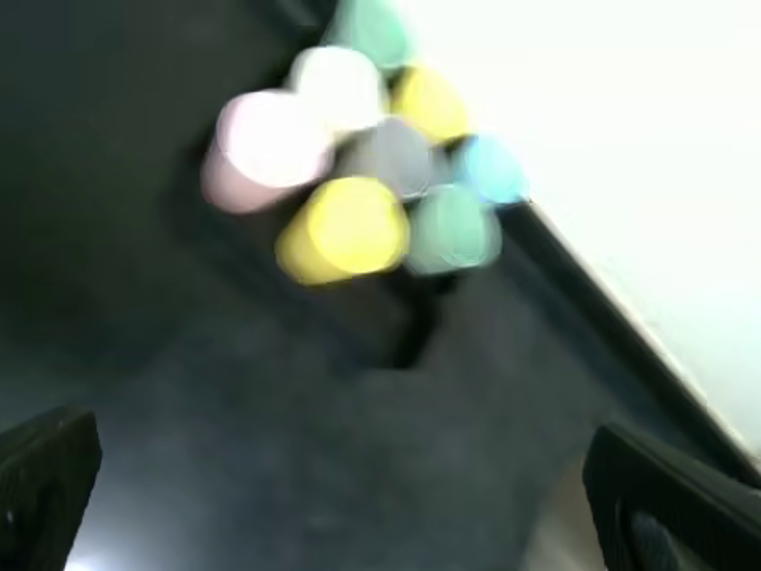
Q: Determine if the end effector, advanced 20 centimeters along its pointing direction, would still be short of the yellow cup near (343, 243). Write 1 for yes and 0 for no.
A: 1
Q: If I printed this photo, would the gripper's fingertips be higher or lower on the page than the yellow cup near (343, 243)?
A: lower
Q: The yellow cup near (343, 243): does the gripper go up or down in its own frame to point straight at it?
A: down
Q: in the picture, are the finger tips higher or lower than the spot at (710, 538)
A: higher
